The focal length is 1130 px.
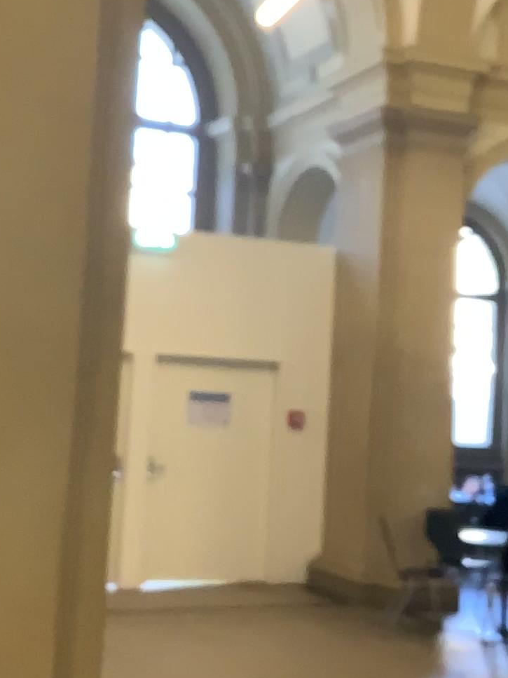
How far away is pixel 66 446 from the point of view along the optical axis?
159 inches

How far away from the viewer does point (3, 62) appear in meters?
3.90

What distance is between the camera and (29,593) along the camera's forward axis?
3.98 metres

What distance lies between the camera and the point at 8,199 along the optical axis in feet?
12.9

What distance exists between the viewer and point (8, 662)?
154 inches

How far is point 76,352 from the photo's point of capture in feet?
13.2
